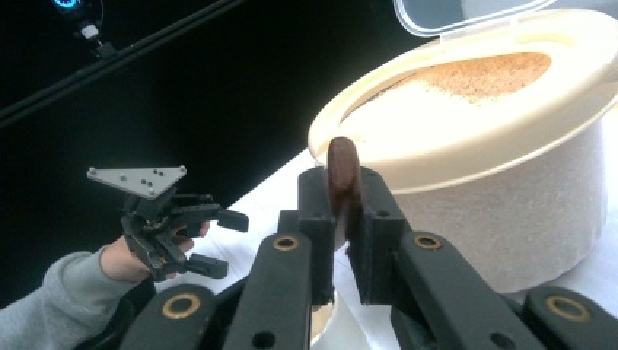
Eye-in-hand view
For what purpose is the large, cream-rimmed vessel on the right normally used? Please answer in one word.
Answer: Storage
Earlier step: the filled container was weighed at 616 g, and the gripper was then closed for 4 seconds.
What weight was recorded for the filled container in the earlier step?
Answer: The recorded weight was 616 g.
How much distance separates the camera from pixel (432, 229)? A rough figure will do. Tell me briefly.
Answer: The depth is 19 cm.
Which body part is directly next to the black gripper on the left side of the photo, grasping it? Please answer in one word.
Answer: Hand
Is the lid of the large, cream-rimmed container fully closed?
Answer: No, it is open.
